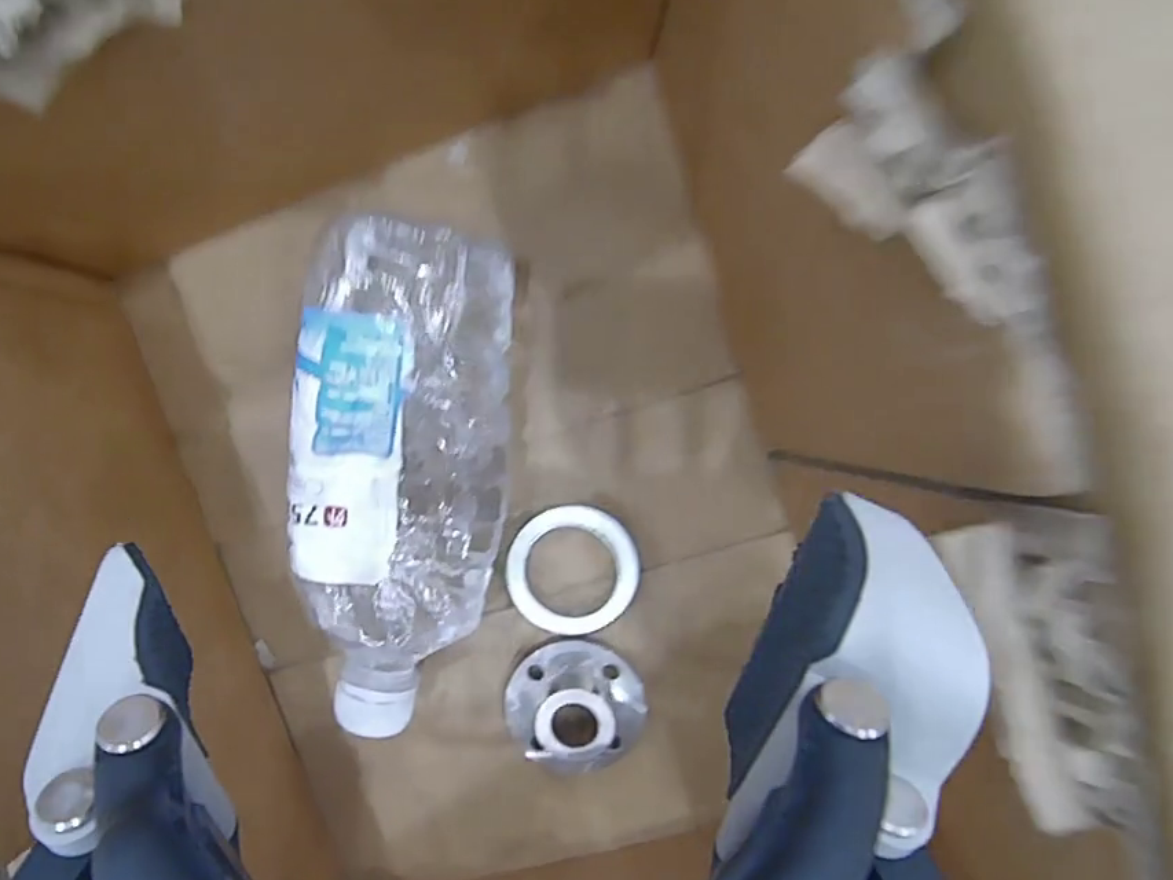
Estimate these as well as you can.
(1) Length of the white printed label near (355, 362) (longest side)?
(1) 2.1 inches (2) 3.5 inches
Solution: (2)
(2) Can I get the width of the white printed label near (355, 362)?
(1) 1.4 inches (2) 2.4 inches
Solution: (1)
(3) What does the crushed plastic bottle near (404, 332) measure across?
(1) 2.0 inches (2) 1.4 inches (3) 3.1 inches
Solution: (3)
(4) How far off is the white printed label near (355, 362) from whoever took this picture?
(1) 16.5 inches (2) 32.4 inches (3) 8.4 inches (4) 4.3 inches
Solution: (3)
